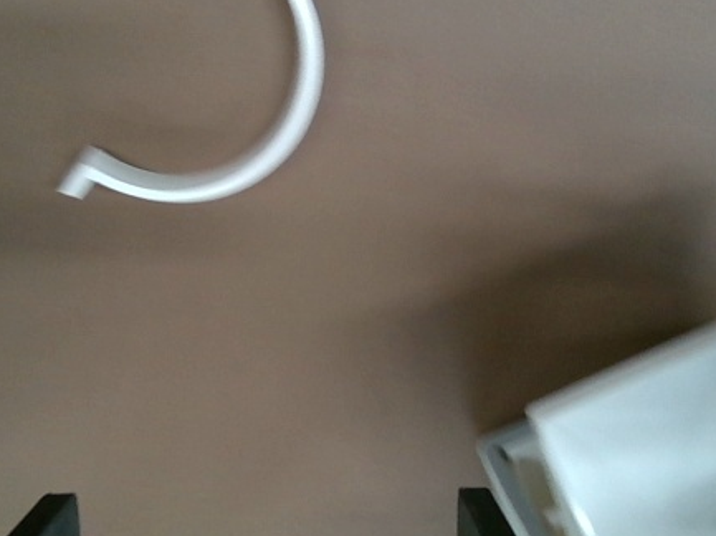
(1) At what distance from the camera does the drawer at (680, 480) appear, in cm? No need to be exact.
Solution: 42
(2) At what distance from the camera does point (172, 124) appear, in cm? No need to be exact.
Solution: 37
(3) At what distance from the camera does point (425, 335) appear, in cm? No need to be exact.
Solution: 48
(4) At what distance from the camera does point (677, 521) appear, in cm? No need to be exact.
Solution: 43
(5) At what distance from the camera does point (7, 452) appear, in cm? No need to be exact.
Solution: 45
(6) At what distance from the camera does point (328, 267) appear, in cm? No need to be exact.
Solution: 43
